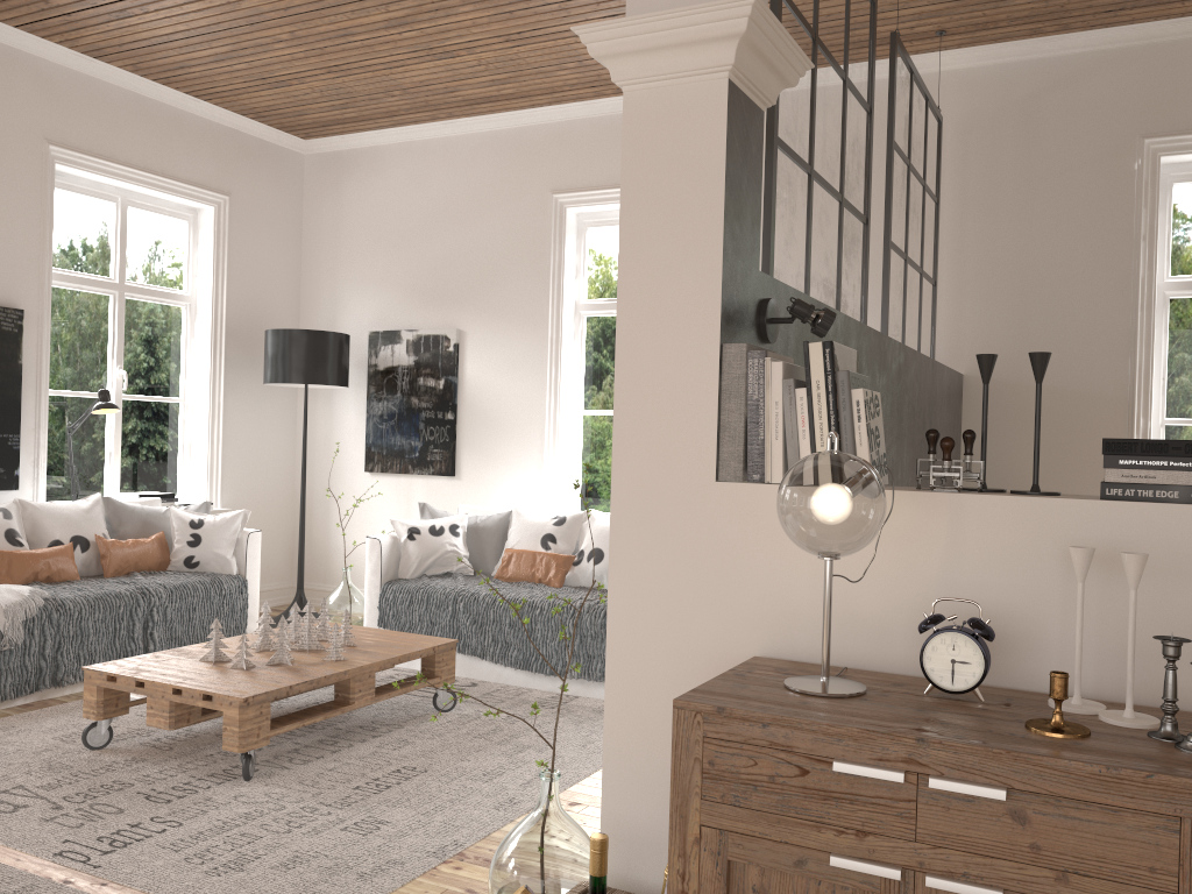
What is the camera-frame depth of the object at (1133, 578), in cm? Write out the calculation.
Opposite edges: (1146, 553), (1122, 727)
Physical size across the view ≈ 26.7 cm
Size in the image = √((1146 − 1122)² + (727 − 553)²) = 176 px
Focal length ≈ 1030 px
Depth = focal length × physical size / size in the image = 1030 × 26.7 / 176 = 156.3 cm
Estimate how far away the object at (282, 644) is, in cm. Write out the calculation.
Opposite edges: (281, 615), (281, 665)
Physical size across the view ≈ 18.4 cm
Size in the image = 665 − 615 = 50 px
Depth = focal length × physical size / size in the image = 1030 × 18.4 / 50 = 379.0 cm
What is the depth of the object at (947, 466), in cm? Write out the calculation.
Opposite edges: (946, 436), (946, 490)
Physical size across the view ≈ 10.0 cm
Size in the image = 490 − 436 = 54 px
Depth = focal length × physical size / size in the image = 1030 × 10.0 / 54 = 190.7 cm
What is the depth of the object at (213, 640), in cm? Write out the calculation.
Opposite edges: (216, 618), (202, 662)
Physical size across the view ≈ 16.8 cm
Size in the image = √((216 − 202)² + (662 − 618)²) = 46 px
Depth = focal length × physical size / size in the image = 1030 × 16.8 / 46 = 376.2 cm
